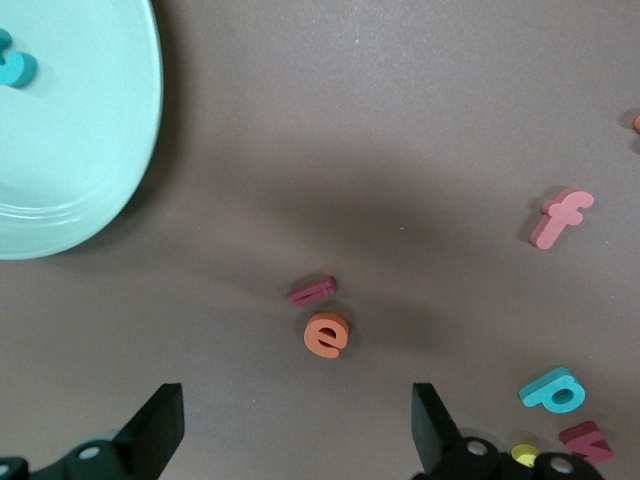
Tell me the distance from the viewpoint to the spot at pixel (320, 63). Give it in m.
0.179
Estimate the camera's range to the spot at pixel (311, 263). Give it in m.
0.214
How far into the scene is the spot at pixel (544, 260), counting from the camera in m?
0.201
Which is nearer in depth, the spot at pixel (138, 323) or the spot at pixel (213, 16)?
spot at pixel (213, 16)
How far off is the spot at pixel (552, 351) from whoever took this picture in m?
0.218
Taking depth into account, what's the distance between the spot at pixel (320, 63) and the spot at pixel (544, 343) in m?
0.192
